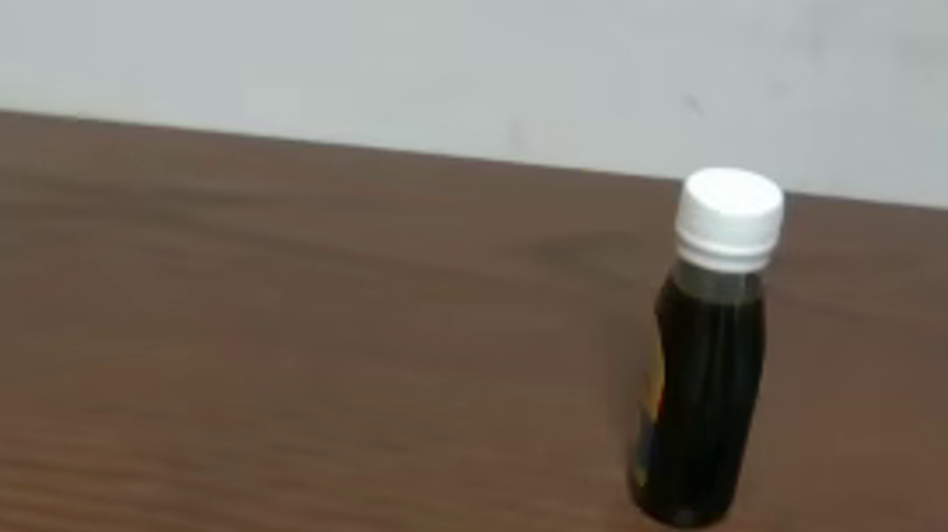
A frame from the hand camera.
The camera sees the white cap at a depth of 0.319 m.
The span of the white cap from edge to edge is 0.029 m.
